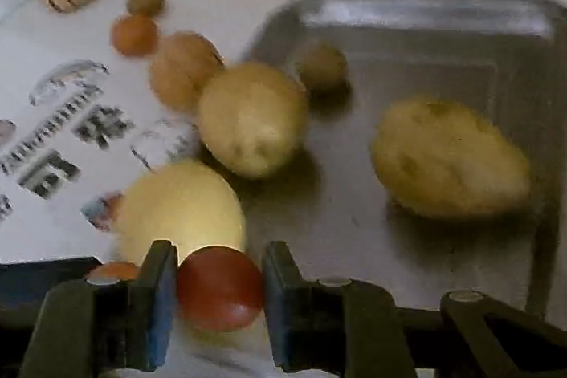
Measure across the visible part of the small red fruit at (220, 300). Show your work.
True span ≈ 1.9 cm
Opposite edges: (220, 246), (220, 332)
Span in the image = 332 - 246 = 86 px
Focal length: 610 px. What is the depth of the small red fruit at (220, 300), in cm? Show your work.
Depth = focal length · true span / span in the image = 610 · 1.9 / 86 = 13.5 cm
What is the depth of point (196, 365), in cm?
23.6
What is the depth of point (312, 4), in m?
0.40
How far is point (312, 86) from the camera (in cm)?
34.2
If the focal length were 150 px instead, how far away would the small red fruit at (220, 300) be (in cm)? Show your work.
Depth = focal length · true span / span in the image = 150 · 1.9 / 86 = 3.3 cm
